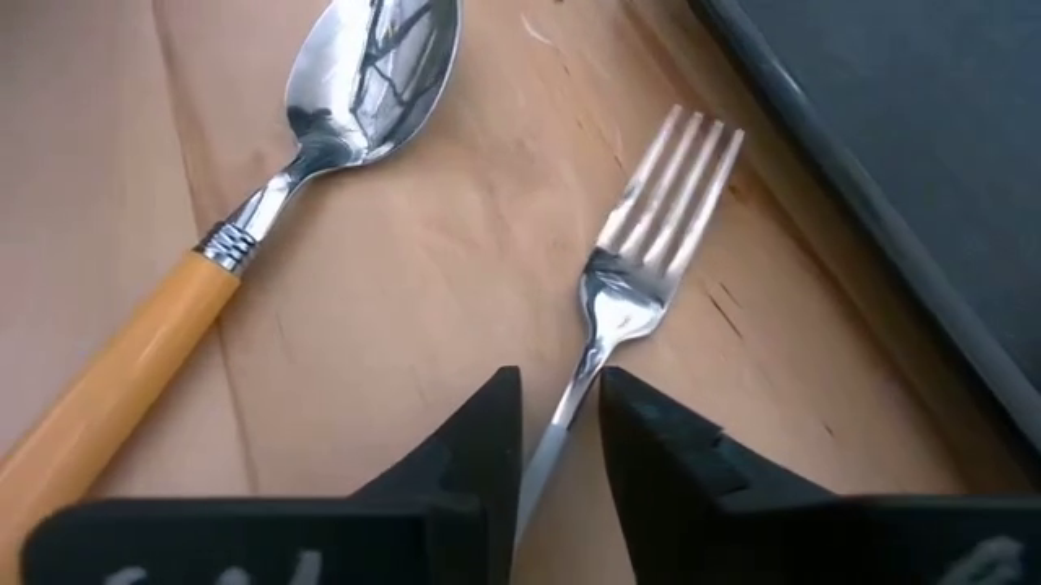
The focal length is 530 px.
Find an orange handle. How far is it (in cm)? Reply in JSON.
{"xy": [52, 465], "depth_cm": 9.3}
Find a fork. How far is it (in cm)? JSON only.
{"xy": [630, 281], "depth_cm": 11.5}
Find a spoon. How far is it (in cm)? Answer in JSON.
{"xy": [378, 51], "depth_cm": 12.0}
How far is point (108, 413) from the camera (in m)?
0.10
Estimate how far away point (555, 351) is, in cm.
10.9
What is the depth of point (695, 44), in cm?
15.3
